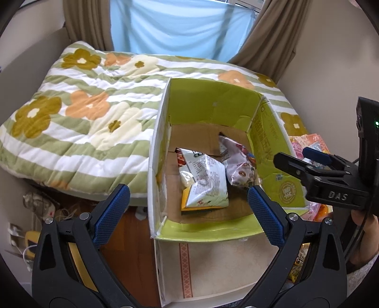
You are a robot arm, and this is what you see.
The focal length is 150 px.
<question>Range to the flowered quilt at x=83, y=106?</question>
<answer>The camera is 23.7 inches from the flowered quilt at x=83, y=106.</answer>
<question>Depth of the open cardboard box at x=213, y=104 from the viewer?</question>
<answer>The depth is 14.9 inches.</answer>
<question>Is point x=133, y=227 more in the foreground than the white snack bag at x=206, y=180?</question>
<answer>no</answer>
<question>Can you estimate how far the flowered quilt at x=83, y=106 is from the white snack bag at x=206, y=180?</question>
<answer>Roughly 29.3 inches in a straight line.</answer>
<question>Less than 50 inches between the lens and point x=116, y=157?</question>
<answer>yes</answer>
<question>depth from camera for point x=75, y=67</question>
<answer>Roughly 25.3 inches.</answer>
